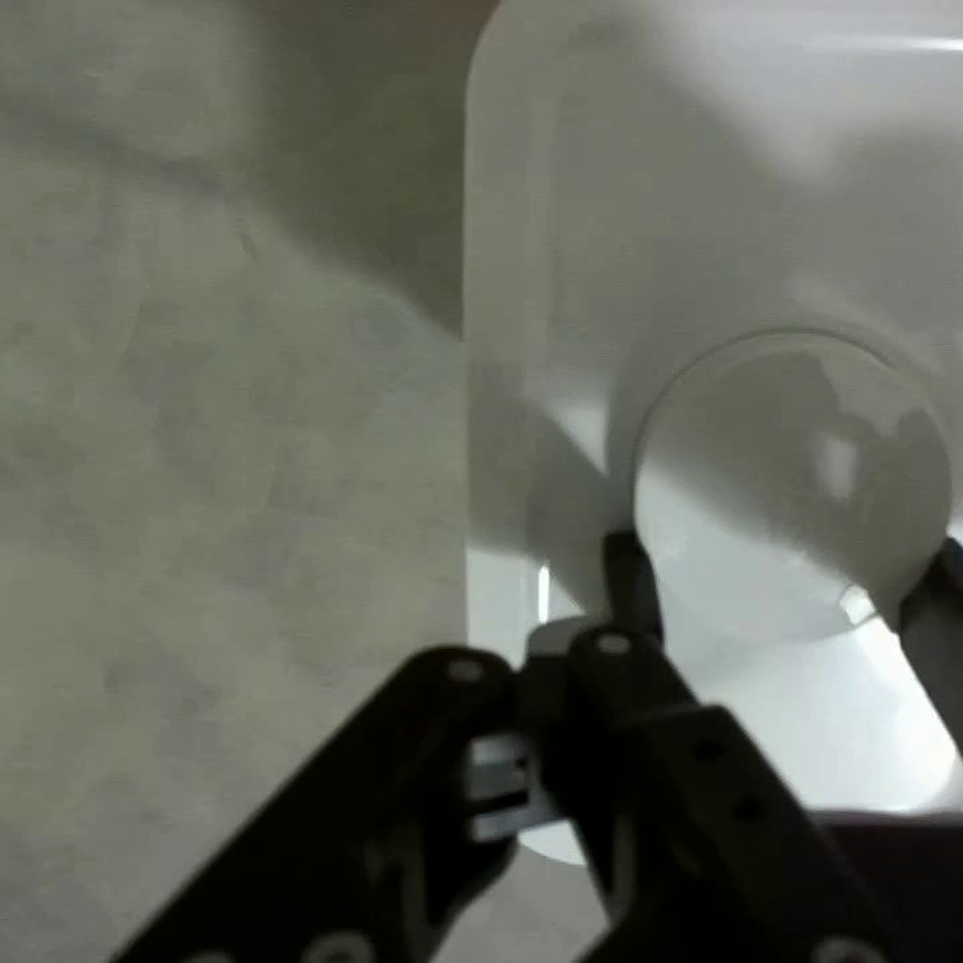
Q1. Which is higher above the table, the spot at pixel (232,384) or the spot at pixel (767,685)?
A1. spot at pixel (767,685)

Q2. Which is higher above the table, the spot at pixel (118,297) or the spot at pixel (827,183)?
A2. spot at pixel (827,183)

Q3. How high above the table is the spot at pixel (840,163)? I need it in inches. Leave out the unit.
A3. 7.0

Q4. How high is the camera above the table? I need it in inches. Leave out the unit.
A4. 13.2

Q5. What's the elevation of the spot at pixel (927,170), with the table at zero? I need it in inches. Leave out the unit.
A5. 7.0

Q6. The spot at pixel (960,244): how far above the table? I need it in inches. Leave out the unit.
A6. 6.9

